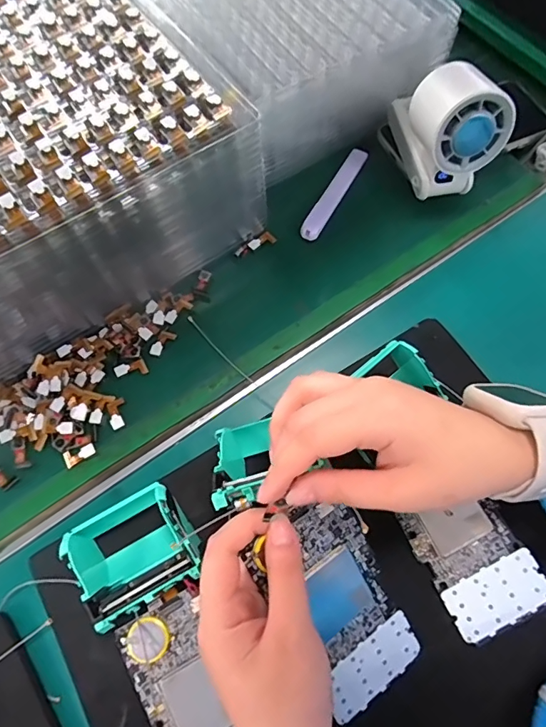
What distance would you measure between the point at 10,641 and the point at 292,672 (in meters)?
0.197

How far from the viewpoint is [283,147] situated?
1.328ft

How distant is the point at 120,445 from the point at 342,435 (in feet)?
0.608

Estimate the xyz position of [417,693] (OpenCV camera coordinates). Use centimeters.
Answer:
(10.0, 22.8, 30.8)

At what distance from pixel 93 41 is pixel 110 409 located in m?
0.256

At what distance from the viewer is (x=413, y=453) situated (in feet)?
0.675

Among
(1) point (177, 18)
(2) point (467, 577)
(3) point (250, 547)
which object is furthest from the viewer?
(1) point (177, 18)

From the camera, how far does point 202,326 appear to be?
1.173ft

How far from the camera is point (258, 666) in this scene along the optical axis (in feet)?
0.674

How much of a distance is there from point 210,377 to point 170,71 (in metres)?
0.210

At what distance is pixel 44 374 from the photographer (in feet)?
1.087

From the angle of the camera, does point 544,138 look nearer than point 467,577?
No

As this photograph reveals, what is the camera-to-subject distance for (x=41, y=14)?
1.088ft

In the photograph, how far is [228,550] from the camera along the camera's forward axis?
223mm

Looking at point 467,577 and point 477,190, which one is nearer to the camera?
point 467,577

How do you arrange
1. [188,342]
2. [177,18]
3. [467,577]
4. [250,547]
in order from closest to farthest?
[250,547] → [467,577] → [188,342] → [177,18]

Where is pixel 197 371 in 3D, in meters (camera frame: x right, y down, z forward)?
(-0.057, 0.006, 0.347)

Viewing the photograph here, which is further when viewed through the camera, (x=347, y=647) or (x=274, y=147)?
(x=274, y=147)

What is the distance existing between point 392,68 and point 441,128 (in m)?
0.136

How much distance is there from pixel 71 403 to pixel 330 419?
0.686ft

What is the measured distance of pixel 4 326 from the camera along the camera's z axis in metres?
0.348

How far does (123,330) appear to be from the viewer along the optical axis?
0.352 meters

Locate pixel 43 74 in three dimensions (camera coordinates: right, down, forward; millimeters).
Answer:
(-152, -192, 307)
